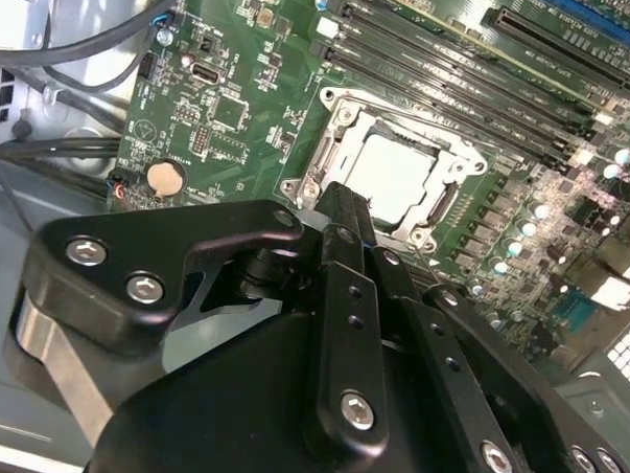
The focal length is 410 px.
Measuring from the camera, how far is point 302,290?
0.356 feet

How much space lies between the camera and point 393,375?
0.084 metres

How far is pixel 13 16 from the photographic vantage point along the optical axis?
0.430ft

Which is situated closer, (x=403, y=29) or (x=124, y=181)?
(x=403, y=29)

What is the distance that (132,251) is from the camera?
7.6 cm

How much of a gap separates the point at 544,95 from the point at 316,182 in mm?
131

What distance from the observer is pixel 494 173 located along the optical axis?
23.9 cm

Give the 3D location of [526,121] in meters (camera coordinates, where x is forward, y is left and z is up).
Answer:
(0.223, -0.115, 0.063)

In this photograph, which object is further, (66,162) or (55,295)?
(66,162)

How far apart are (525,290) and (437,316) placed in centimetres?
20.6

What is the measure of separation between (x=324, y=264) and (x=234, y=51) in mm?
156

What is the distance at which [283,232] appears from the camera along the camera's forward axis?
0.348 feet

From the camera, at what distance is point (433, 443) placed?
0.072m

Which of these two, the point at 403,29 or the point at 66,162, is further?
the point at 66,162

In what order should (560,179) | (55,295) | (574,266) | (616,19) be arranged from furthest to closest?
(574,266) → (560,179) → (616,19) → (55,295)

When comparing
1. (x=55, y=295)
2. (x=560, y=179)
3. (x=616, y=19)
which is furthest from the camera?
(x=560, y=179)

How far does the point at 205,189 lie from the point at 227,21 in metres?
0.092

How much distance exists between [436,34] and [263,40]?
87 mm

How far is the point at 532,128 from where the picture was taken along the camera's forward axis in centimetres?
22.4

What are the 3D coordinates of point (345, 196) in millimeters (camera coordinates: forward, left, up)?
(159, -12, 15)

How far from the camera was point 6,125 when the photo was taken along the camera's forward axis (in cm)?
23.2

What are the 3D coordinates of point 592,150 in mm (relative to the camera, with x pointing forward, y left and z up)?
(214, -146, 45)

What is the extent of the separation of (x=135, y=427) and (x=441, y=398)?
0.051m
